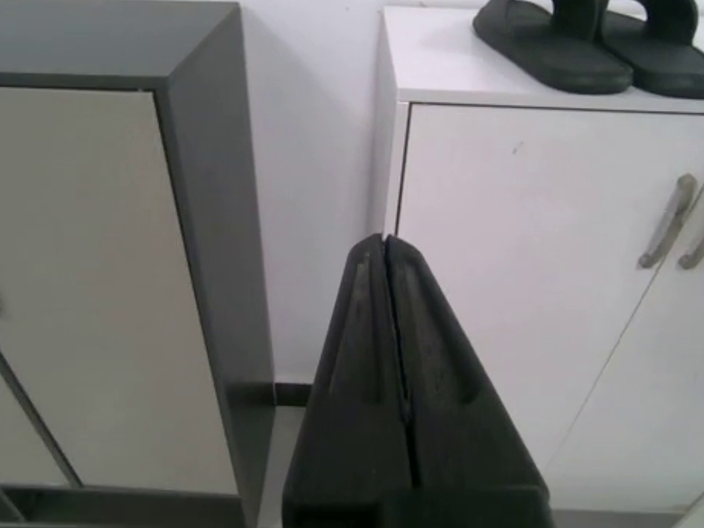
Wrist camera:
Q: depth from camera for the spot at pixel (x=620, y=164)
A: 40.7 centimeters
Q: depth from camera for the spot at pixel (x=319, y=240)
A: 80.3 centimeters
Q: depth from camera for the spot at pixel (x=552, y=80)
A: 37.7 centimeters
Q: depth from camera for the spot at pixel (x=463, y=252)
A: 47.0 centimeters
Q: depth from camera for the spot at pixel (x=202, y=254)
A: 47.9 centimeters
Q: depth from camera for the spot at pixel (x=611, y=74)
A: 36.8 centimeters
